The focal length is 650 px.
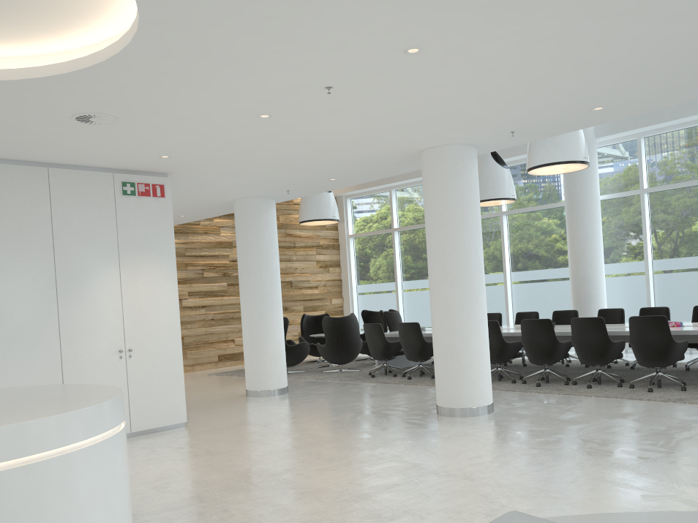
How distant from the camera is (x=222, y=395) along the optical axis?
34.3ft

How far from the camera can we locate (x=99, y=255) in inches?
290

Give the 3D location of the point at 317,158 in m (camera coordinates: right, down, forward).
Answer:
(-0.37, -1.21, 7.73)

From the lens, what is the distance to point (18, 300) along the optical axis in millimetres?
6747

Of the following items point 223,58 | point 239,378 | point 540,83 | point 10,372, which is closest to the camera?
point 223,58

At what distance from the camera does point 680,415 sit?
258 inches

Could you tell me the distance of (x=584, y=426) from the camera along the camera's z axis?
250 inches

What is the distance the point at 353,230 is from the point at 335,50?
13.7 metres

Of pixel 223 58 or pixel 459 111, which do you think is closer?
pixel 223 58

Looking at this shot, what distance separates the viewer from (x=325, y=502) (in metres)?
4.48

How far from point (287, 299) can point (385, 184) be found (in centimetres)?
388

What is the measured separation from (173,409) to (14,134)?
3547 millimetres

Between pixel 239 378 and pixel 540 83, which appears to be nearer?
pixel 540 83

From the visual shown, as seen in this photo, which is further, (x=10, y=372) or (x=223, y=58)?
(x=10, y=372)

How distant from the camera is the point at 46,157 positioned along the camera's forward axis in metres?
6.88

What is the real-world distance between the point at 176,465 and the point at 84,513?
3.00 metres

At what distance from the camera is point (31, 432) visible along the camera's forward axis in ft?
9.11

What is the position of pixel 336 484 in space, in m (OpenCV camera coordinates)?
(-0.09, 1.72, 4.91)

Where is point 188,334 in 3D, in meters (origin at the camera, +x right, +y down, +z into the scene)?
(-3.67, 1.67, 14.79)

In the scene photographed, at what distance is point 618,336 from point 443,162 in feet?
13.9

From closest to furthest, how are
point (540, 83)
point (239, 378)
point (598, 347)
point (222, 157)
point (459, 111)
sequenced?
point (540, 83), point (459, 111), point (222, 157), point (598, 347), point (239, 378)

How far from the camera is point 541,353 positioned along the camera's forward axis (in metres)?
9.11

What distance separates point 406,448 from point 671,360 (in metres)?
4.06
